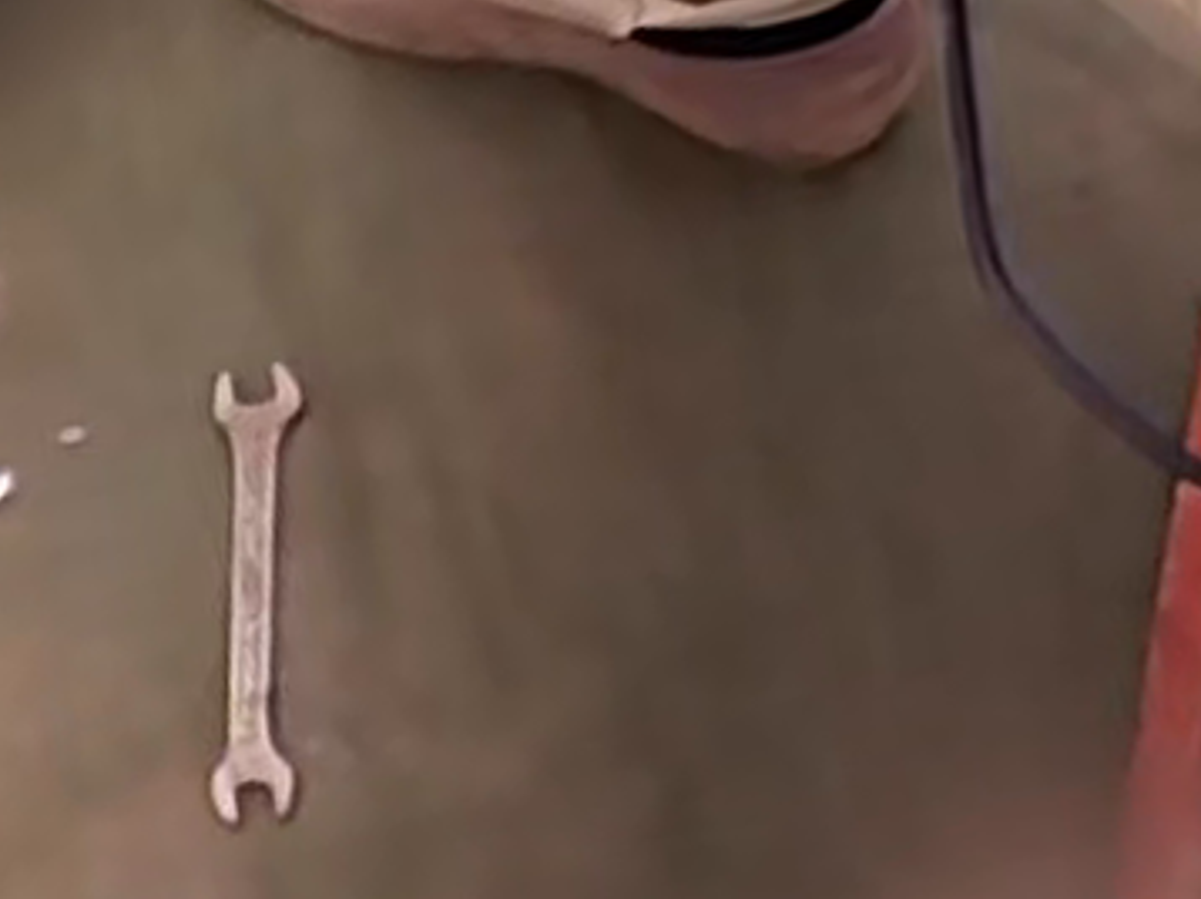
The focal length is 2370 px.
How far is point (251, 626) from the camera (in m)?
0.817
